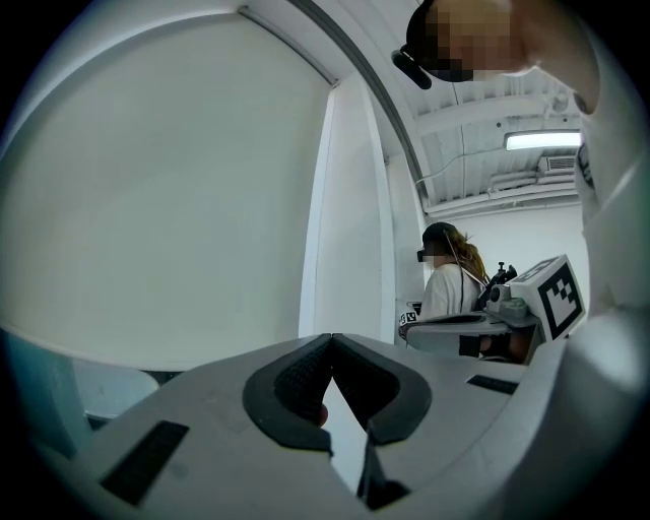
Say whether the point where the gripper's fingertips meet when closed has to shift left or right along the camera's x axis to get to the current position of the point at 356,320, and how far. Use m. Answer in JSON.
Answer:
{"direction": "right", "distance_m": 0.057}

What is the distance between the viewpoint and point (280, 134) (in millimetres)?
361

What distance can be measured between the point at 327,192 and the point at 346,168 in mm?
95

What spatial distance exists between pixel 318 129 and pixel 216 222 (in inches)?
21.48

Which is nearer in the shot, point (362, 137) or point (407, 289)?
point (362, 137)

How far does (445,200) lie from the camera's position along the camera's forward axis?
7.005ft

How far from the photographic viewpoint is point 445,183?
1.77 metres

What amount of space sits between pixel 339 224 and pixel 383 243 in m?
0.13

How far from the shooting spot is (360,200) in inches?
14.41

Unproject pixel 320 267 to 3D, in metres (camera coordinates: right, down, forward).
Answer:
(-0.016, 0.020, 0.408)

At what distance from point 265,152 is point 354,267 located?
1.178 ft

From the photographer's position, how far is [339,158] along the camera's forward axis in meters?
0.45

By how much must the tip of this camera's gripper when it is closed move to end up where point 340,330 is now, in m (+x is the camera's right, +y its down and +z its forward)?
(0.024, 0.106, 0.217)

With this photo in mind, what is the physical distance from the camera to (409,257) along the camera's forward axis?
96.3 centimetres

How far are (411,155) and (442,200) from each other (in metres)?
1.26

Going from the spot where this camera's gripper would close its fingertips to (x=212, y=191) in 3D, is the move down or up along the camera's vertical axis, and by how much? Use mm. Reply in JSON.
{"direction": "up", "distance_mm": 182}

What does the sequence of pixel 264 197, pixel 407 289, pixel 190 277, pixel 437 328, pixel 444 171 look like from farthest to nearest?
pixel 444 171
pixel 407 289
pixel 264 197
pixel 190 277
pixel 437 328

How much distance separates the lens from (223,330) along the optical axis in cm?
23.3

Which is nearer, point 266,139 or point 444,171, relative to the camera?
point 266,139

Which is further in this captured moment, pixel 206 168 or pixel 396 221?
pixel 396 221

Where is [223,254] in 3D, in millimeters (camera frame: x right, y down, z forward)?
(-186, -10, 249)

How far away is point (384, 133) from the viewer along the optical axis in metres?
1.00

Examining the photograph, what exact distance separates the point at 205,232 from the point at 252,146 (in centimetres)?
23.5

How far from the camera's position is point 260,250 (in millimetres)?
308

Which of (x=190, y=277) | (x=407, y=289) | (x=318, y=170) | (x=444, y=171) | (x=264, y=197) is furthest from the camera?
(x=444, y=171)

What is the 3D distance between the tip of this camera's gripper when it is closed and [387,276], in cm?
23.4

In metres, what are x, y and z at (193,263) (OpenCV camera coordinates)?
(-0.220, 0.006, 0.207)
